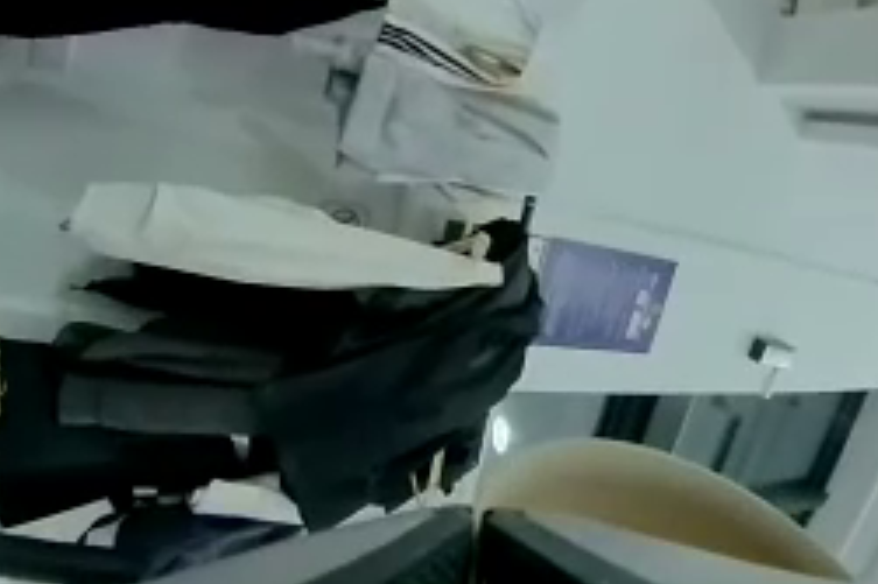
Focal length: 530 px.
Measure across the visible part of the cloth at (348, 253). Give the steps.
Actual size ≈ 66.8 cm
Edges: (76, 213), (498, 276)
Size in the image = sqrt((498 - 76)^2 + (276 - 213)^2) = 427 px
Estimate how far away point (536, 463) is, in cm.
12.7
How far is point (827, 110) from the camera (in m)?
1.53
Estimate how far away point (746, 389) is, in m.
1.82
